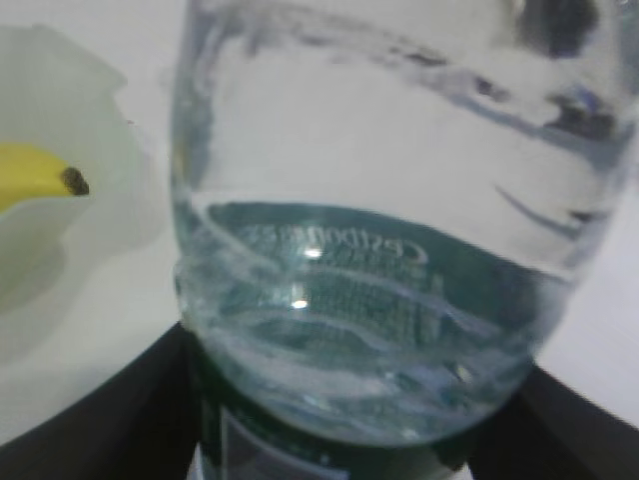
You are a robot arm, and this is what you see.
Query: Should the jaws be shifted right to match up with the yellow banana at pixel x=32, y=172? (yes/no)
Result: No
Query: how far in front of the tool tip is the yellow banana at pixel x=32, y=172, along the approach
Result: 4.6 cm
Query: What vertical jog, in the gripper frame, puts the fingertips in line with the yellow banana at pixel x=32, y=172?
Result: Up: 3.3 cm
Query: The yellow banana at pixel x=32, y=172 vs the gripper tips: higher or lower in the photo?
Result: Higher
